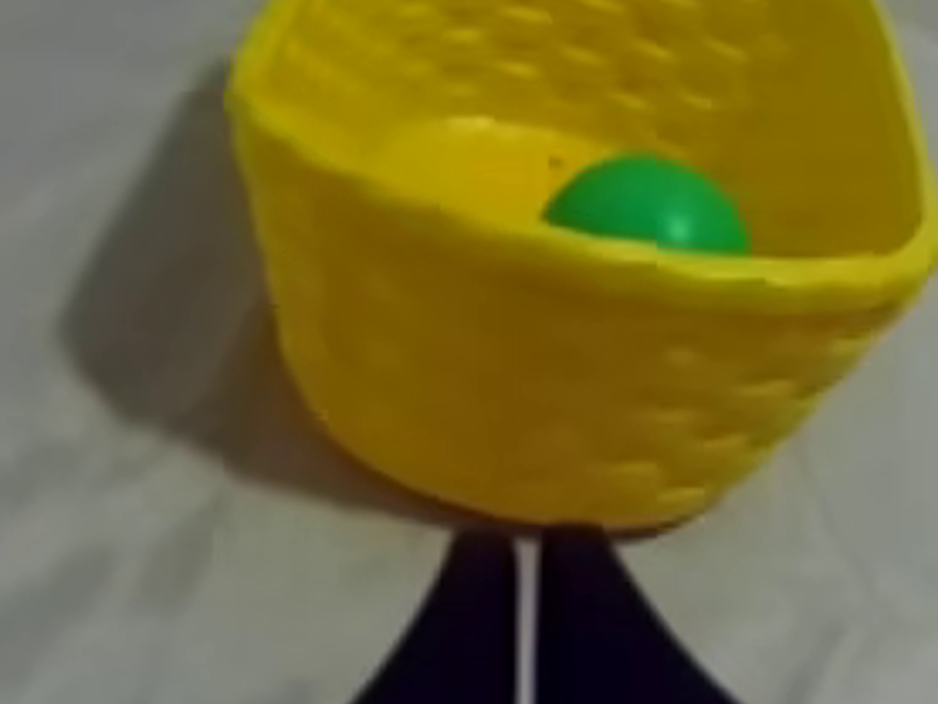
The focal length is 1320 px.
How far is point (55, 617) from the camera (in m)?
0.318
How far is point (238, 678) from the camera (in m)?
0.316
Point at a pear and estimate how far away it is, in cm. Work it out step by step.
Location: (645, 201)
Endpoints: (565, 185), (739, 215)
Span in the image = √((739 - 565)² + (215 - 185)²) = 177 px
Actual span ≈ 5.7 cm
Depth = focal length × actual span / span in the image = 1320 × 5.7 / 177 = 42.5 cm
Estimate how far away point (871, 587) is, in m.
0.381
